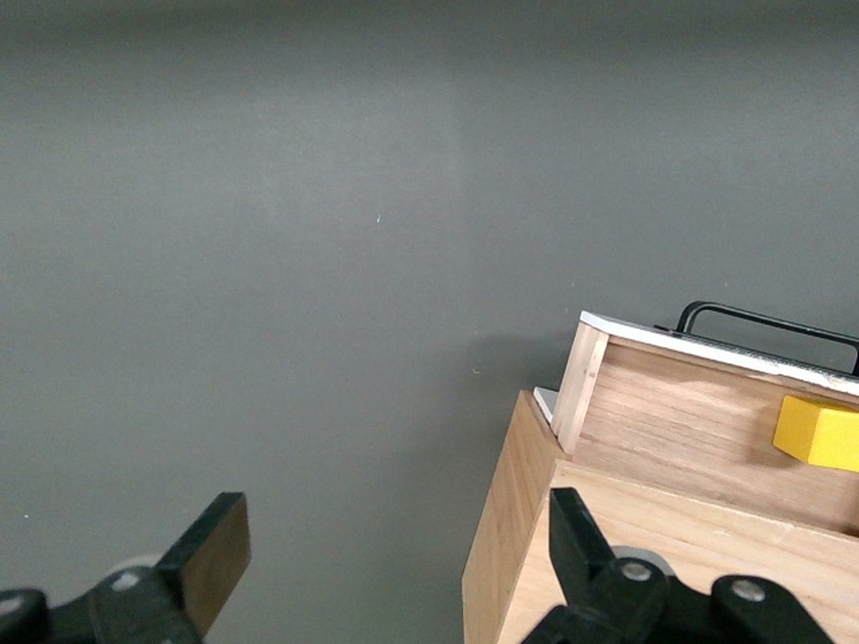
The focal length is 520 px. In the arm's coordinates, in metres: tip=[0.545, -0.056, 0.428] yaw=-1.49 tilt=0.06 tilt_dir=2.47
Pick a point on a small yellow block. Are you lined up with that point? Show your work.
Small yellow block: pixel (815, 430)
Spot straight below the gripper: (441, 331)
Error right in the image ≈ 0.317 m
Error up in the image ≈ -0.065 m
Image right, in the arm's axes = (cos(yaw), sin(yaw)) = (cos(-1.49), sin(-1.49)) = (0.081, -0.997)
Image up, in the arm's axes = (-sin(yaw), cos(yaw)) = (0.997, 0.081)
Move = error right · image right + error up · image up = 0.317 · (0.081, -0.997) + (-0.065) · (0.997, 0.081) = (-0.039, -0.321) m
New position = tip + move = (0.545, -0.056) + (-0.039, -0.321) = (0.506, -0.377) m
Distance to move = √((-0.039)² + (-0.321)²) = 0.323 m
Lined up (within 0.02 m)? 0.323 ≥ 0.02, so no
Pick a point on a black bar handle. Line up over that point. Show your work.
Black bar handle: pixel (687, 318)
Spot straight below the gripper: (441, 331)
Error right in the image ≈ 0.230 m
Error up in the image ≈ 0.025 m
Image right, in the arm's axes = (cos(yaw), sin(yaw)) = (cos(-1.49), sin(-1.49)) = (0.081, -0.997)
Image up, in the arm's axes = (-sin(yaw), cos(yaw)) = (0.997, 0.081)
Move = error right · image right + error up · image up = 0.230 · (0.081, -0.997) + 0.025 · (0.997, 0.081) = (0.044, -0.227) m
New position = tip + move = (0.545, -0.056) + (0.044, -0.227) = (0.589, -0.283) m
Distance to move = √(0.044² + (-0.227)²) = 0.231 m
Lined up before the move (within 0.02 m)? 0.231 ≥ 0.02, so no
